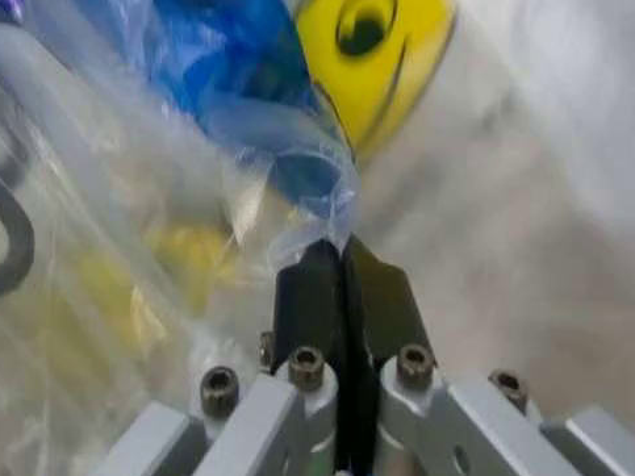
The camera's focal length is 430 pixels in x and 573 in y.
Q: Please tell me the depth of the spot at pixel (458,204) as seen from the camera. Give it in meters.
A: about 0.196 meters
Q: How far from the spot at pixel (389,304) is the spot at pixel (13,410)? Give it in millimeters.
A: about 154 millimeters
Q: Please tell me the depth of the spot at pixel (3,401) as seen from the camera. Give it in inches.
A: about 6.2 inches
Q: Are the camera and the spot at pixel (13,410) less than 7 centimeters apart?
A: no
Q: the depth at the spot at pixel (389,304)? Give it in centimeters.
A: about 10.2 centimeters
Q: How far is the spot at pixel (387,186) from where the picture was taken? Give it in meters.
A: about 0.179 meters
